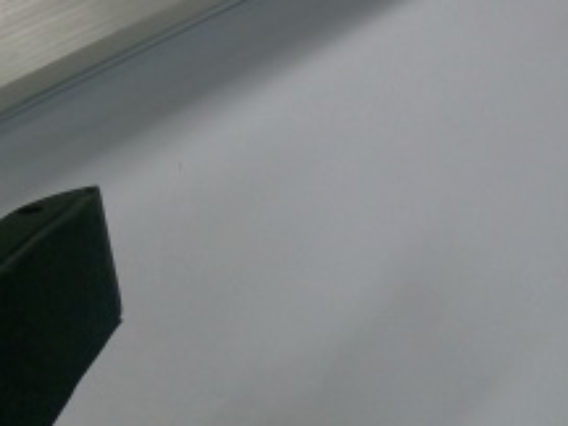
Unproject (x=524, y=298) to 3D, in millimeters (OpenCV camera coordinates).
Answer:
(77, 27, 175)

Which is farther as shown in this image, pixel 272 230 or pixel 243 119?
pixel 243 119

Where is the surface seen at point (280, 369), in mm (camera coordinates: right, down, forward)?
(-1, 45, 165)

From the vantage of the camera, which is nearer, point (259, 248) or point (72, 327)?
point (72, 327)

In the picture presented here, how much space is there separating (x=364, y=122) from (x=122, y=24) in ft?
0.339

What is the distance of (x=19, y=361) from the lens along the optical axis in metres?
0.070

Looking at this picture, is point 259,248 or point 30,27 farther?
point 30,27

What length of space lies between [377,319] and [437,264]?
0.029 meters

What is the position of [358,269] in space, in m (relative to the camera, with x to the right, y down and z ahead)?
(0.025, 0.018, 0.183)

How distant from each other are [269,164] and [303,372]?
80 millimetres

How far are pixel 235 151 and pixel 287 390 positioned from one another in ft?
0.302

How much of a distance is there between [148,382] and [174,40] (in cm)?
15.0

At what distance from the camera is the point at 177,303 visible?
0.585 ft

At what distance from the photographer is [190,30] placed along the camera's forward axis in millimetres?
255

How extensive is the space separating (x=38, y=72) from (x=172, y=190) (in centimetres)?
7.0

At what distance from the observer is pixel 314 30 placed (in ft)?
0.838

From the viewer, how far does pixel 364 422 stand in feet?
0.508

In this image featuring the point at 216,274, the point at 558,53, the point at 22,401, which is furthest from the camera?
the point at 558,53

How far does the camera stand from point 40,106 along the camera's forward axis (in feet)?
0.752

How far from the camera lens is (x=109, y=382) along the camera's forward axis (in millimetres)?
164

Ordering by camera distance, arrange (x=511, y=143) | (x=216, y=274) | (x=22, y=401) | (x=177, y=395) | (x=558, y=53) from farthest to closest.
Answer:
(x=558, y=53) > (x=511, y=143) > (x=216, y=274) > (x=177, y=395) > (x=22, y=401)

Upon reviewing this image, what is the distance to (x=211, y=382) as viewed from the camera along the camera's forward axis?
0.163m

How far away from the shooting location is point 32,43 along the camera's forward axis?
0.230m
